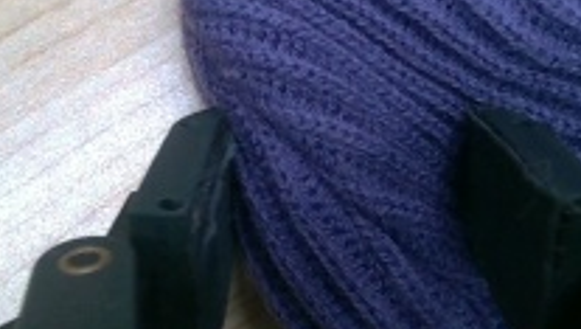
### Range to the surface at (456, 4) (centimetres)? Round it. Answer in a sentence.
The surface at (456, 4) appears at a camera distance of 9 cm.

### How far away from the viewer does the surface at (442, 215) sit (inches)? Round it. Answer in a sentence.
From the viewpoint of this photo, the surface at (442, 215) is 4 in away.

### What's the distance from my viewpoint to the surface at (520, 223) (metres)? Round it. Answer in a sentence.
Seen from the camera, the surface at (520, 223) lies at a depth of 0.08 m.

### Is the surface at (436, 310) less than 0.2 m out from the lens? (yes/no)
yes

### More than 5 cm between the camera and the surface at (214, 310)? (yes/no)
yes

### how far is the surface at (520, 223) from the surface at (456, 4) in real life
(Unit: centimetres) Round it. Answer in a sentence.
The distance of the surface at (456, 4) from the surface at (520, 223) is about 4 cm.

